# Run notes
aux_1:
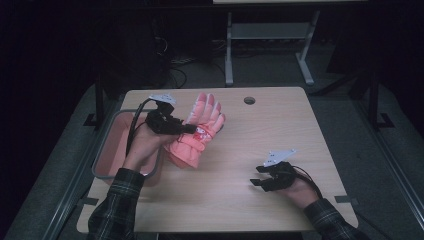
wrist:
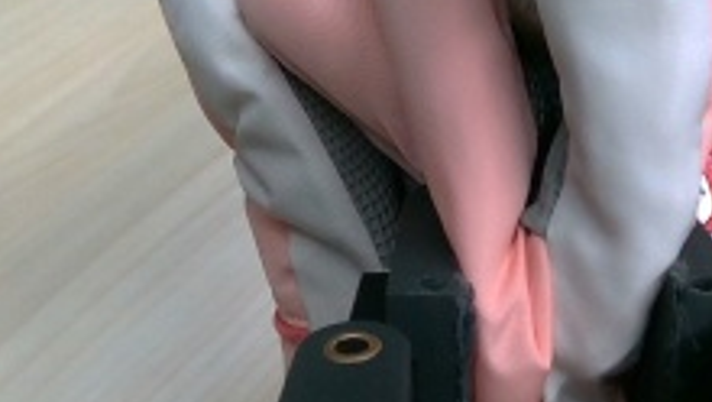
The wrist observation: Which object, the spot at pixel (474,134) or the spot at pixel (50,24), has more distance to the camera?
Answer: spot at pixel (50,24)
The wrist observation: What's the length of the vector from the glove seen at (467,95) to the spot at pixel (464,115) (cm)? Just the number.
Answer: 0.2
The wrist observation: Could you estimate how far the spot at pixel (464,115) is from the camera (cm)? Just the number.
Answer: 8.0
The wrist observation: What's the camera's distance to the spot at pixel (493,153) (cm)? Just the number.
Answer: 8.0
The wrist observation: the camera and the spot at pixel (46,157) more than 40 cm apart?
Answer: no
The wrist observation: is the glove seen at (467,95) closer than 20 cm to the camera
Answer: yes
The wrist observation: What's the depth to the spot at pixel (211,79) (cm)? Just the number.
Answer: 9.4
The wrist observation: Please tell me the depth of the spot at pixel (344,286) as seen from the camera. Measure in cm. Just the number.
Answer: 10.1
